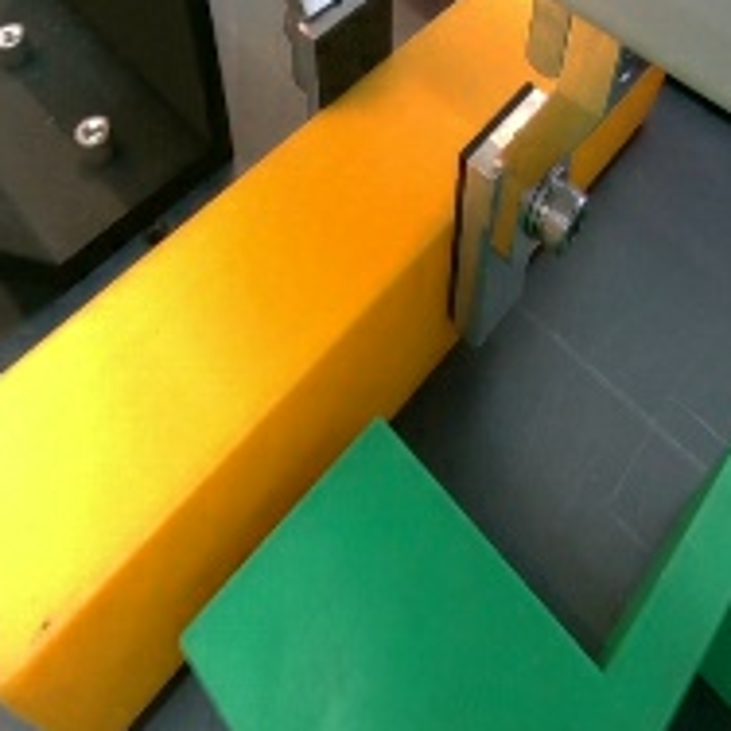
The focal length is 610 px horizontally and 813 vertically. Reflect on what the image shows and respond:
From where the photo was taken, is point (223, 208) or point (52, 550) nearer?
point (52, 550)

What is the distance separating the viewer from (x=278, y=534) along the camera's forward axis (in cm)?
10.2

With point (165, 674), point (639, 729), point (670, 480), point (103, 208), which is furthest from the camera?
point (103, 208)

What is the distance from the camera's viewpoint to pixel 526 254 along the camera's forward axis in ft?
0.407

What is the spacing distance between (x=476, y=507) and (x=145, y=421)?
74mm

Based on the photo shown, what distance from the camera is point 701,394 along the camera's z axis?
0.489ft

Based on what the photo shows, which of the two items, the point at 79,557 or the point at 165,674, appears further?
the point at 165,674

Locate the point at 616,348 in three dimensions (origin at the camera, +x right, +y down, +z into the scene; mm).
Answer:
(65, -3, 156)

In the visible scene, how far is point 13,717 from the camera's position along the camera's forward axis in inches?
4.66

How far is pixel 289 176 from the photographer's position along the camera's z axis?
122 mm

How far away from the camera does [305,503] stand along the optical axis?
105 millimetres

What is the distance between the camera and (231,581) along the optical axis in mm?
99

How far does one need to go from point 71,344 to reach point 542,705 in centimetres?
8.9

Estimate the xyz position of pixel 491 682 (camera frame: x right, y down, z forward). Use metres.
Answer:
(0.019, 0.036, 0.092)

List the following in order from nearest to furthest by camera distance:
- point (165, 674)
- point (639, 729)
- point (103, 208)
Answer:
point (639, 729) < point (165, 674) < point (103, 208)

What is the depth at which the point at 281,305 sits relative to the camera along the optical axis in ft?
0.355

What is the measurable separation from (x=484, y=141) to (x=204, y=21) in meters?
0.089

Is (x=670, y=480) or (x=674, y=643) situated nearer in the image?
(x=674, y=643)

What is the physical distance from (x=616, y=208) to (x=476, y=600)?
0.117m

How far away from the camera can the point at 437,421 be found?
0.480 ft

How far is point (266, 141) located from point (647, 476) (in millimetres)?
131

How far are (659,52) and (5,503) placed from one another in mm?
99

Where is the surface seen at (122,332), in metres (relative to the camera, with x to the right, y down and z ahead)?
(-0.042, -0.004, 0.106)
